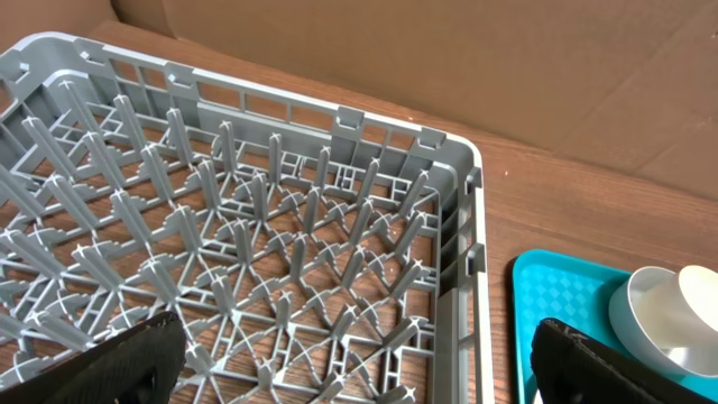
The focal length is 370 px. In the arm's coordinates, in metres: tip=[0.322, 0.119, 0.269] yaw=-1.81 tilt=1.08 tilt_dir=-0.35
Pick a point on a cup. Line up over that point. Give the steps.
Cup: pixel (677, 306)
Where the gripper would land: below the picture
Error right in the picture: about 0.370 m
Error up in the picture: about 0.099 m
Picture right, in the arm's axes = (cos(yaw), sin(yaw)) = (cos(-1.81), sin(-1.81)) = (-0.237, -0.972)
Picture up, in the arm's axes = (-sin(yaw), cos(yaw)) = (0.972, -0.237)
Move = error right * picture right + error up * picture up = 0.370 * (-0.237, -0.972) + 0.099 * (0.972, -0.237) = (0.009, -0.383) m
Target = tip + move = (0.322, 0.119) + (0.009, -0.383) = (0.331, -0.264) m
Length of the move = sqrt(0.009^2 + (-0.383)^2) = 0.383 m
Lined up before the move (within 0.02 m)? 0.383 >= 0.02, so no
